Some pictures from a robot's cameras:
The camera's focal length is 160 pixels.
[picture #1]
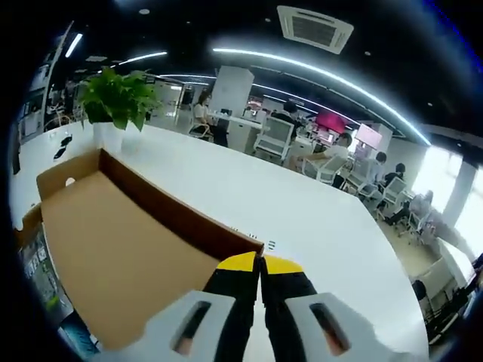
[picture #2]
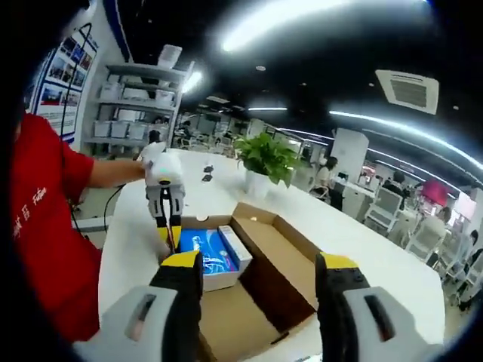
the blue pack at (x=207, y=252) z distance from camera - 0.28 m
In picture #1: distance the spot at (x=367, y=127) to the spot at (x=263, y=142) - 2.18 m
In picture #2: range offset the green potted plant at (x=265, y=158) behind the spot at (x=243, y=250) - 0.44 m
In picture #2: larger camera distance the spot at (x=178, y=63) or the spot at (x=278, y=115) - the spot at (x=278, y=115)
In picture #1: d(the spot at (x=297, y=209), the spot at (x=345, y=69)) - 3.21 m
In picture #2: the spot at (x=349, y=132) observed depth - 4.46 m
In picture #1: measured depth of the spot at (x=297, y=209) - 0.48 m
